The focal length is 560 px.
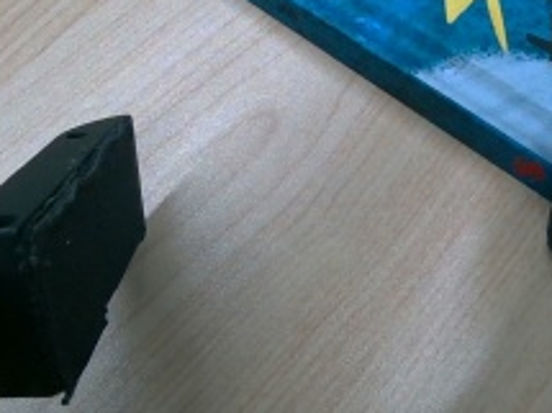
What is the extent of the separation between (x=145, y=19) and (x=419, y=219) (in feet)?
0.24

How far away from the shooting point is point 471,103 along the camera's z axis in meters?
0.10

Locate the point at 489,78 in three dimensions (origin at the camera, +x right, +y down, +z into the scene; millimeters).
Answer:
(39, -23, 97)

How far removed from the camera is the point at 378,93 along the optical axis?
0.11 m

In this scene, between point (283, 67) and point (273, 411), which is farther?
point (283, 67)

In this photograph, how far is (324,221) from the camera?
102 millimetres

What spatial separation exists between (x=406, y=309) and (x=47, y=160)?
6.2 centimetres

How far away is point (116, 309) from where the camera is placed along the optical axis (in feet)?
0.32

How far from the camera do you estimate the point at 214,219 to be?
0.10 metres

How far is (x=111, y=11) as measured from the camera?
0.12 metres

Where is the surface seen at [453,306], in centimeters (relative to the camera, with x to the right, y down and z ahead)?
(3.1, 1.7, 9.6)

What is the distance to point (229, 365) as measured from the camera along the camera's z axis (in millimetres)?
95

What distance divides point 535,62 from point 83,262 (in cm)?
8.3

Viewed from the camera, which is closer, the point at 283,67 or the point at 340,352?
the point at 340,352

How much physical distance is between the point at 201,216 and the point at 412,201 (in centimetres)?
3.9

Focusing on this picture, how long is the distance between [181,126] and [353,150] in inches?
1.34

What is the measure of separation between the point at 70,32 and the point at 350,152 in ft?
0.22

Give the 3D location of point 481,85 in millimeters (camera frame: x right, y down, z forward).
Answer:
(37, -22, 97)

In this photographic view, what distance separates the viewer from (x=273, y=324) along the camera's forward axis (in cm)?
9.6

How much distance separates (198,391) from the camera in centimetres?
9.3

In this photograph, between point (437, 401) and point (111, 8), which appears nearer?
point (437, 401)
